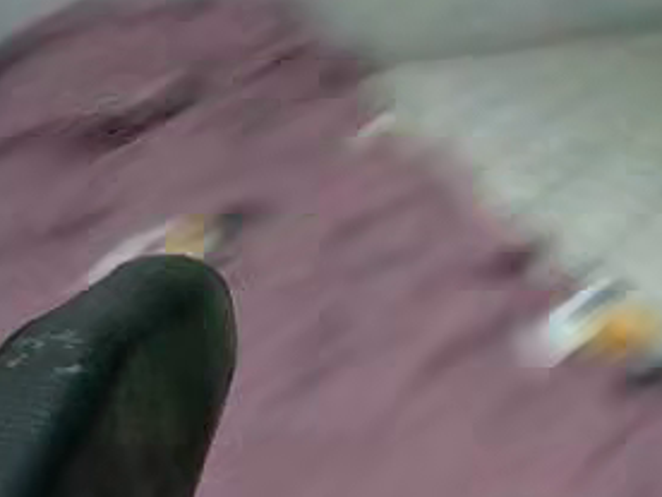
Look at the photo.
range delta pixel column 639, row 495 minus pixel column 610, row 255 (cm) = -28
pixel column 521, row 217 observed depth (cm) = 70
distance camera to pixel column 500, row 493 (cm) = 35
